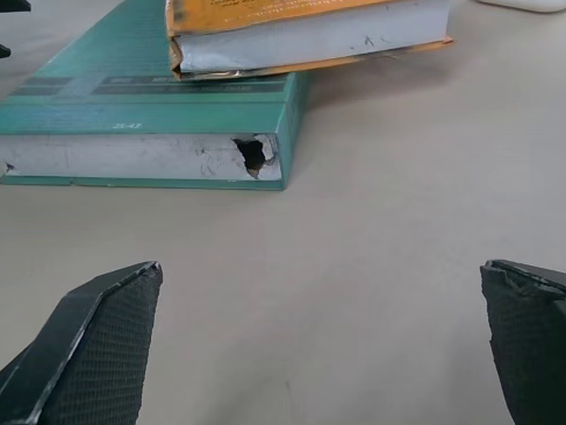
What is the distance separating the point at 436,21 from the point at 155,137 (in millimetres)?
158

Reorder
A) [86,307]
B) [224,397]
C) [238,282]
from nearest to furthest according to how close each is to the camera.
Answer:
[86,307]
[224,397]
[238,282]

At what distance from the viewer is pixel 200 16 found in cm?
23.0

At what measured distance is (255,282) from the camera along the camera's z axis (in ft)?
0.56

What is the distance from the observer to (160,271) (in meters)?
0.10

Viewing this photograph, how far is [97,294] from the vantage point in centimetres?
7.4

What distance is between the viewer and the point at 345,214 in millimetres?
196

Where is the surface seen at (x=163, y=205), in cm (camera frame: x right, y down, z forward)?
(-5.8, -0.3, 21.8)

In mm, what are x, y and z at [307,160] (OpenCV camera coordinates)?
(12, -26, 233)

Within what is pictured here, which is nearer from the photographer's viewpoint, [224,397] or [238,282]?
[224,397]

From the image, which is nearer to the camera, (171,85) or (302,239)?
(302,239)

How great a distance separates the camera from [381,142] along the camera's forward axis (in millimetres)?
239

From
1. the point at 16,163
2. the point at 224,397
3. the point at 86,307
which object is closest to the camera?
the point at 86,307

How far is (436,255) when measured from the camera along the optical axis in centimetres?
17.1

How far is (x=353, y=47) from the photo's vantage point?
24.1cm

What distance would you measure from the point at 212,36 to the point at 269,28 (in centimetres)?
2.8

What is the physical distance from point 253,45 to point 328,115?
6.1 cm

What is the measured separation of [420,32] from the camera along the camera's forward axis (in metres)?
0.24

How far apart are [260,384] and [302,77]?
0.18m

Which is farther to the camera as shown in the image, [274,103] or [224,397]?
[274,103]

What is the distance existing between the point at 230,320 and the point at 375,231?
0.07 meters

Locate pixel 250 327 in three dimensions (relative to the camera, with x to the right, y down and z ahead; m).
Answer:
(-0.011, 0.039, 0.152)

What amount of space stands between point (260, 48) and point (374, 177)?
8.6cm
